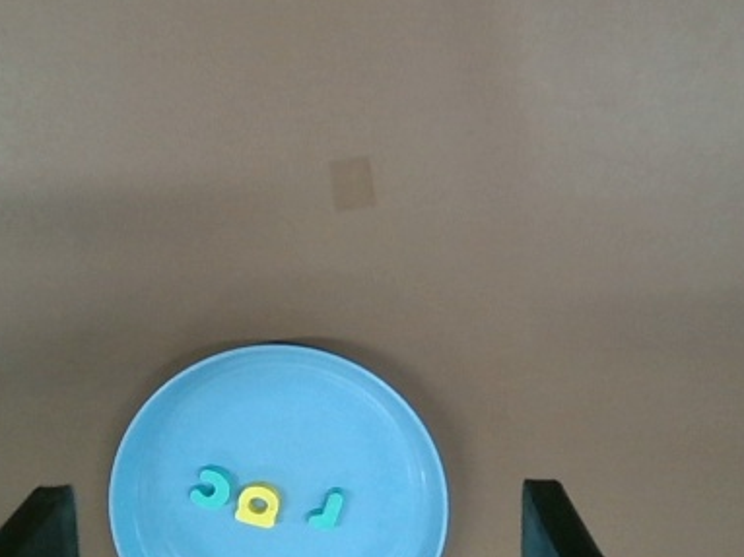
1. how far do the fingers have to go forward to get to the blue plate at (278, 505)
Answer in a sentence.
The gripper's remaining advance to be level with the blue plate at (278, 505) is 27.7 centimetres.
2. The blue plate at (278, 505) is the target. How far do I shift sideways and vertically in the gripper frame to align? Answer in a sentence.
To center the blue plate at (278, 505) on the tool axis, the gripper moves 3.4 centimetres to the left and 13.7 centimetres down.
